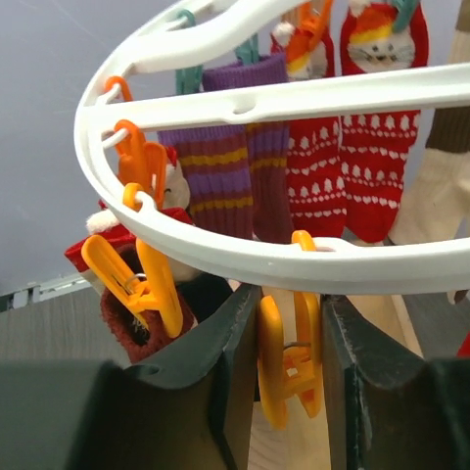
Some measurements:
Question: Please find the distance between the sock at pixel (378, 49) and the gripper's fingertips. I need it in cm. Format: JSON
Answer: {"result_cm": 23}

